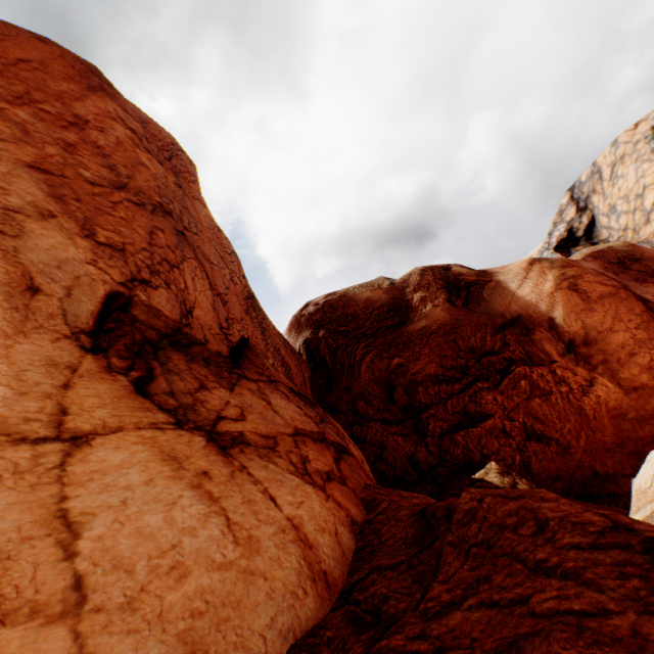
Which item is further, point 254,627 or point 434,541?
point 434,541

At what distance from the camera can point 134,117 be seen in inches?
381

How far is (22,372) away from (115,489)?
6.06ft

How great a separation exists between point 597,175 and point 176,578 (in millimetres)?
33539

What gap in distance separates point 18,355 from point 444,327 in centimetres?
1447

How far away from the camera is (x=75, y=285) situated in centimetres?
488

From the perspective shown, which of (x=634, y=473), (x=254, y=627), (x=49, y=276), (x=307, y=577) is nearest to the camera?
(x=254, y=627)

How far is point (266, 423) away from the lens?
5516 millimetres

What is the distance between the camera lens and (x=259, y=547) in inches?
136

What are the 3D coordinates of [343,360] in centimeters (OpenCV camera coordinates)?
(84, 166, 1633)

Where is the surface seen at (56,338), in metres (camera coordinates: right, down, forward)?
(-3.54, 0.15, 4.28)

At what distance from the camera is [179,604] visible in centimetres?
276

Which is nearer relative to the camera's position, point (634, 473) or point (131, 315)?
point (131, 315)

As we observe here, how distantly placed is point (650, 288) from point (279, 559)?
1764 centimetres

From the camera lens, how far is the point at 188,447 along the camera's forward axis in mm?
4086

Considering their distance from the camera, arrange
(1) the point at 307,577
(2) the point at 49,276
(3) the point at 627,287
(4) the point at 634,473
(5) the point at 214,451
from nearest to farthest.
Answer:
1. (1) the point at 307,577
2. (5) the point at 214,451
3. (2) the point at 49,276
4. (4) the point at 634,473
5. (3) the point at 627,287

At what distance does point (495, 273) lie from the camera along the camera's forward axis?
16.2 metres

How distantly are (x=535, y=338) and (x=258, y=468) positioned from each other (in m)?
13.3

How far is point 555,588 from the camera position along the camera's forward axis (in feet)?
6.70

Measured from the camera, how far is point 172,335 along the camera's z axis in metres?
6.35

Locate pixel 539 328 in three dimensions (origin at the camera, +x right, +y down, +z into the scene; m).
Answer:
(8.85, 0.06, 13.64)

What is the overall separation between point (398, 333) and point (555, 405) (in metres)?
6.85
